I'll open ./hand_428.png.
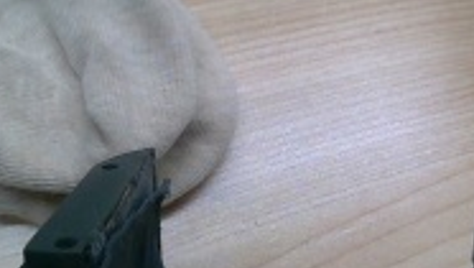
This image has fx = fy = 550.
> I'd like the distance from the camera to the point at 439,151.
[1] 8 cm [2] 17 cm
[2] 17 cm
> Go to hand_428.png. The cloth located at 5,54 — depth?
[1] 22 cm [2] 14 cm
[2] 14 cm
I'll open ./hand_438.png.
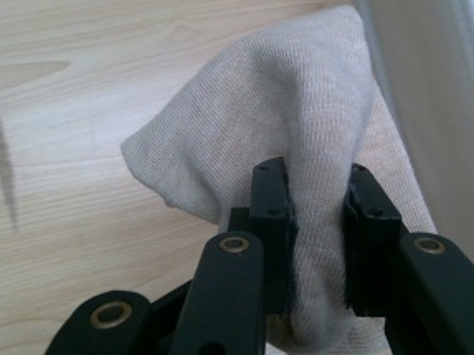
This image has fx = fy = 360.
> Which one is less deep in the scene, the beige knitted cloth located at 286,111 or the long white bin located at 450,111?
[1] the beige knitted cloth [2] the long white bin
[1] the beige knitted cloth
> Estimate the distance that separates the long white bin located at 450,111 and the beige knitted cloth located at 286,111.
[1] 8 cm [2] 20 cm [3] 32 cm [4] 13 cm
[4] 13 cm
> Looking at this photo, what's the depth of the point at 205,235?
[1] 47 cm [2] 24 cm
[2] 24 cm
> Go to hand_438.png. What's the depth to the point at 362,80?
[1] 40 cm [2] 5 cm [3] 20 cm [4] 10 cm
[4] 10 cm
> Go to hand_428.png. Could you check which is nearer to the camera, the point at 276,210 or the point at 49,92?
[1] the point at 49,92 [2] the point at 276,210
[1] the point at 49,92
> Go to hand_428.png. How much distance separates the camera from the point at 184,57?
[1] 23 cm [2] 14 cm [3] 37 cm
[2] 14 cm
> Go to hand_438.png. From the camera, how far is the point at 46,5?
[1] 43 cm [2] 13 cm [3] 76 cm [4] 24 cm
[4] 24 cm
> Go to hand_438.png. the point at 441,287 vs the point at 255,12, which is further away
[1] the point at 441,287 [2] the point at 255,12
[2] the point at 255,12
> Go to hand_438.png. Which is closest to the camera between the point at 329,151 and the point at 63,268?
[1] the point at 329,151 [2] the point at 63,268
[1] the point at 329,151
